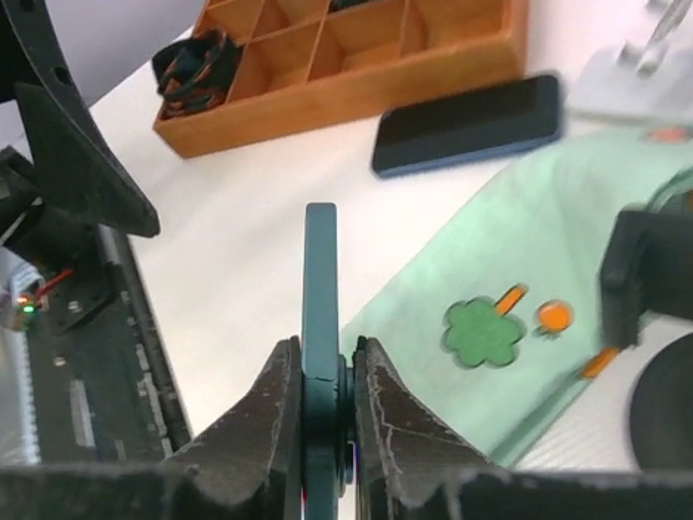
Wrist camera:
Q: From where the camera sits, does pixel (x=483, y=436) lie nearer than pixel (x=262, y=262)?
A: yes
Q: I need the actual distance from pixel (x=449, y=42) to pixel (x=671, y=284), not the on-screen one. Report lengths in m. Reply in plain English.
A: Pixel (x=671, y=284) lies at a distance from pixel (x=449, y=42) of about 0.450 meters.
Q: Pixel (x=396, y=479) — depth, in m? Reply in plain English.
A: Judging by eye, pixel (x=396, y=479) is 0.070 meters from the camera.
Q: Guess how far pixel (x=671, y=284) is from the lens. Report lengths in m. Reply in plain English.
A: Pixel (x=671, y=284) appears at a camera distance of 0.156 meters.
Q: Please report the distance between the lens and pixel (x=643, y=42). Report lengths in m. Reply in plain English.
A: In camera coordinates, pixel (x=643, y=42) has a depth of 0.468 meters.
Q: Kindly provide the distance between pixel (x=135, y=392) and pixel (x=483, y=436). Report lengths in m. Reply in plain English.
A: The distance separating pixel (x=135, y=392) and pixel (x=483, y=436) is roughly 0.288 meters.
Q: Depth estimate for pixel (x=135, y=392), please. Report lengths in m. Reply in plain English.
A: The distance from the camera to pixel (x=135, y=392) is 0.503 meters.
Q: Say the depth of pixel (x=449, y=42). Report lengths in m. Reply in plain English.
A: The distance between the lens and pixel (x=449, y=42) is 0.561 meters.
